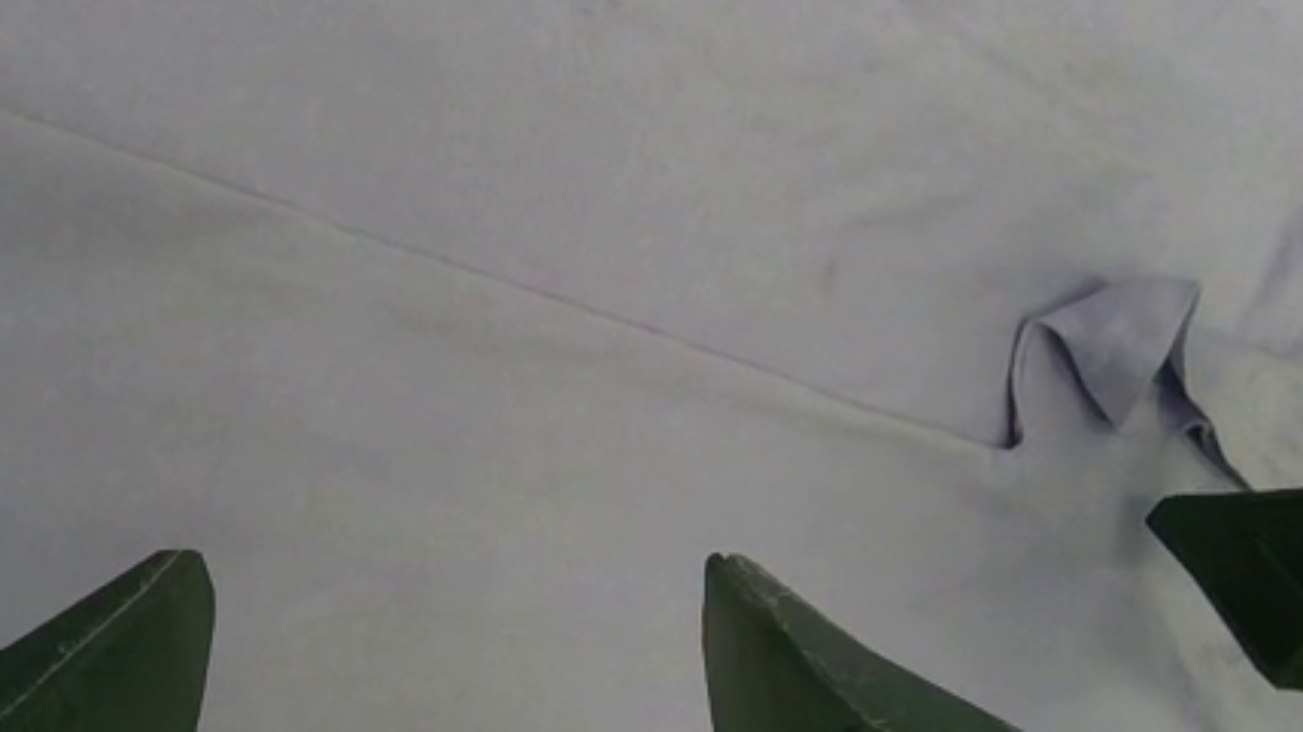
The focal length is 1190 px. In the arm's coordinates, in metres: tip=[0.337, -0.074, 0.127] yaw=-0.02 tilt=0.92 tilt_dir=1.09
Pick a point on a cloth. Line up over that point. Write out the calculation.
Cloth: at (514, 126)
Where the gripper would land: (190, 467)
Error right in the image ≈ 0.078 m
Error up in the image ≈ 0.078 m
Image right, in the arm's axes = (cos(yaw), sin(yaw)) = (cos(-0.02), sin(-0.02)) = (1.000, -0.020)
Image up, in the arm's axes = (-sin(yaw), cos(yaw)) = (0.020, 1.000)
Move = error right · image right + error up · image up = 0.078 · (1.000, -0.020) + 0.078 · (0.020, 1.000) = (0.080, 0.076) m
New position = tip + move = (0.337, -0.074) + (0.080, 0.076) = (0.417, 0.002) m
Distance to move = √(0.080² + 0.076²) = 0.110 m
Lined up before moving (within 0.02 m)? 0.110 ≥ 0.02, so no
